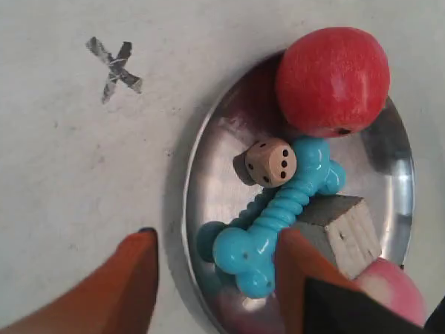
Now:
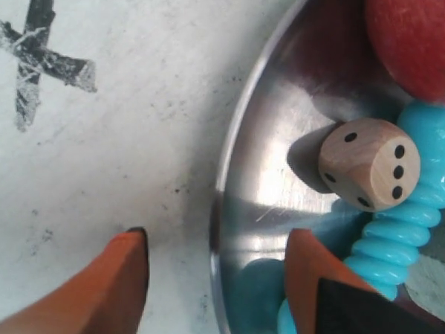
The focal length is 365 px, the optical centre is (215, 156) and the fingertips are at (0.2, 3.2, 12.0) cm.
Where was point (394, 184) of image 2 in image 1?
[281, 170]
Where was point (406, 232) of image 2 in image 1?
[290, 204]
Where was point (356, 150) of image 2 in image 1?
[264, 150]
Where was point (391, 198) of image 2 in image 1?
[279, 177]
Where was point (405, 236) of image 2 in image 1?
[289, 206]
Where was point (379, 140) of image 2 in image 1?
[275, 144]
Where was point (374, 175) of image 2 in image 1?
[271, 162]
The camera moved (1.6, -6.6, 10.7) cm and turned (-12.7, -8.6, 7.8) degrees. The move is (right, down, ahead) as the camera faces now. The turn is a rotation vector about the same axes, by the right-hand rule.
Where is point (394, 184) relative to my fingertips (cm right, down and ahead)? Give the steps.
Same point in image 1: (281, 170)
Lens distortion: small
Without the rotation = (281, 170) rotated by (12.7, 8.6, -7.8) degrees = (337, 74)
Shift in y = 74 - 184 = -110 px
Pixels from centre = 74 - 156 = -82 px
Depth = (focal length * move down - pixels from centre * move ahead) / shift = (365 * (-6.6) - (-82) * 10.7) / (-110) = (-2409 - (-877.4)) / (-110) = -1531.6 / (-110) = 13.9 cm
Right of the camera = (x - centre x) * depth / focal length = (394 - 215) * 13.9 / 365 = 6.8 cm
Down from the camera = (y - centre y) * depth / focal length = (184 - 156) * 13.9 / 365 = 1.1 cm
Offset = (right, down, depth) - fingertips = (6.8, 1.1, 13.9) - (0.2, 3.2, 12.0) = (6.6, -2.1, 1.9) cm
Between the fingers? no
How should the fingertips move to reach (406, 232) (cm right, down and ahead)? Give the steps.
Same point in image 1: (290, 204)
Lens distortion: small
Without the rotation = (290, 204) rotated by (12.7, 8.6, -7.8) degrees = (350, 108)
Shift in y = 108 - 232 = -124 px
Pixels from centre = 108 - 156 = -48 px
Depth = (focal length * move down - pixels from centre * move ahead) / shift = (365 * (-6.6) - (-48) * 10.7) / (-124) = (-2409 - (-513.6)) / (-124) = -1895.4 / (-124) = 15.3 cm
Right of the camera = (x - centre x) * depth / focal length = (406 - 215) * 15.3 / 365 = 8.0 cm
Down from the camera = (y - centre y) * depth / focal length = (232 - 156) * 15.3 / 365 = 3.2 cm
Offset = (right, down, depth) - fingertips = (8.0, 3.2, 15.3) - (0.2, 3.2, 12.0) = (7.8, 0.0, 3.3) cm
Between the fingers? no
